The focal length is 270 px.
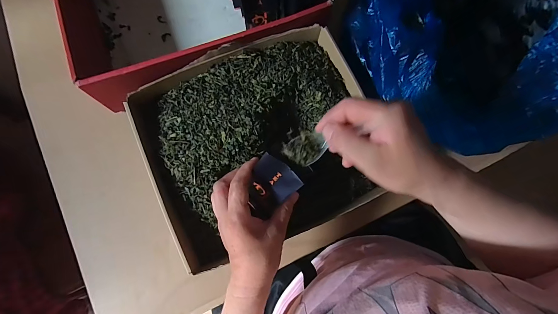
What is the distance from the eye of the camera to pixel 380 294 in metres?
0.256

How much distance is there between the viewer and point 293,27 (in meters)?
0.412

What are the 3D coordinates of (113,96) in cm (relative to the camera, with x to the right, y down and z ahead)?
(-24.1, -8.8, 39.6)

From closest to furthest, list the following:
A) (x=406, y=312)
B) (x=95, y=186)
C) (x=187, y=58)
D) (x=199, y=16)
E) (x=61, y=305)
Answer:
(x=406, y=312) → (x=187, y=58) → (x=95, y=186) → (x=199, y=16) → (x=61, y=305)

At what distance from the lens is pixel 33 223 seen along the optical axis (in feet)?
1.947

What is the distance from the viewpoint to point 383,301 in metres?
0.245

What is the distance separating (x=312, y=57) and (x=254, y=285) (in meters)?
0.339

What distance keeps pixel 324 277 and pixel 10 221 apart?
0.652m

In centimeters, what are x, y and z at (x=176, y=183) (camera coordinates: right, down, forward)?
(-14.6, 3.8, 38.7)

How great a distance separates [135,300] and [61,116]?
1.066 ft

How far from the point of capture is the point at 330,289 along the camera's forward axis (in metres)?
0.325

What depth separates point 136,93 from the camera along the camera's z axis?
402mm

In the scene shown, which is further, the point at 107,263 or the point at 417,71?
the point at 107,263

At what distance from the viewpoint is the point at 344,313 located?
0.851ft

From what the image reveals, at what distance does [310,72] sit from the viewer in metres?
0.419

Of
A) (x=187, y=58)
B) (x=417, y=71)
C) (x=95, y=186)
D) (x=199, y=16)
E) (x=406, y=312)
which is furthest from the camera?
(x=199, y=16)

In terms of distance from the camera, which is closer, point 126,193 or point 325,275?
point 325,275

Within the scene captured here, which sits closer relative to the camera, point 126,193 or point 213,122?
point 213,122

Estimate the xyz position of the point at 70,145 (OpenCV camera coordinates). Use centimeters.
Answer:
(-35.2, -1.9, 45.7)

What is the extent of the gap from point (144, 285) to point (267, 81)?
0.371 metres

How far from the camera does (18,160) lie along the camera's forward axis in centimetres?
63.7

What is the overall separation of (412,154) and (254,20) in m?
0.344

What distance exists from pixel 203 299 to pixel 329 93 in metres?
0.378
